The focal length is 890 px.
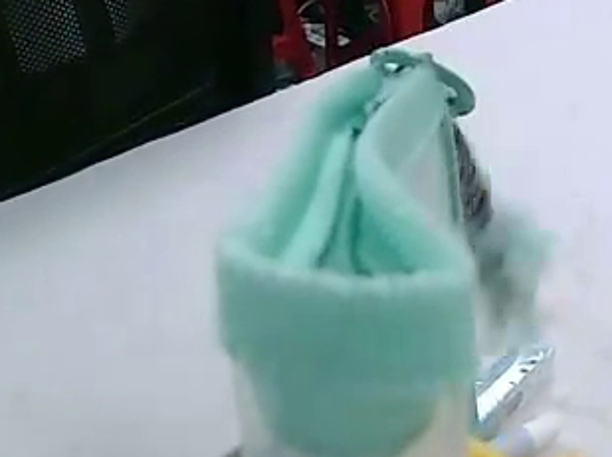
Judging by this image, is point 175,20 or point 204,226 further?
point 175,20

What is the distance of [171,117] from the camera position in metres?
0.696

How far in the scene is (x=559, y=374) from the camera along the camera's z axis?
0.357 meters

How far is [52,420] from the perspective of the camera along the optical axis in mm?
383

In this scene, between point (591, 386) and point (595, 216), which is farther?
point (595, 216)

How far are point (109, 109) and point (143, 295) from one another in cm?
25.6

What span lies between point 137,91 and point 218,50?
71 millimetres

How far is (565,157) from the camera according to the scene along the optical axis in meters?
0.488

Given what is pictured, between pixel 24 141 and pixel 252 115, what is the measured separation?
0.556 ft

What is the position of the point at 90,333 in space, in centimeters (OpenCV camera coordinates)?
(-10.0, 4.9, 42.6)

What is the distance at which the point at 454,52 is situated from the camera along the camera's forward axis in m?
0.616

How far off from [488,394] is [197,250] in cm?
18.3

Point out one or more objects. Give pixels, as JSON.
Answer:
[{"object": "pouch", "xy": [351, 319]}]

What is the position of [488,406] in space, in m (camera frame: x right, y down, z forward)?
(0.071, 0.070, 0.343)

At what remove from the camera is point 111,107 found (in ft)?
2.174

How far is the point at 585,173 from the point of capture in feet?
1.550

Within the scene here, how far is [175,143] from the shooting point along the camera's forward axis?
56.5cm

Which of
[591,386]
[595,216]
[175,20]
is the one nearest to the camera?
[591,386]
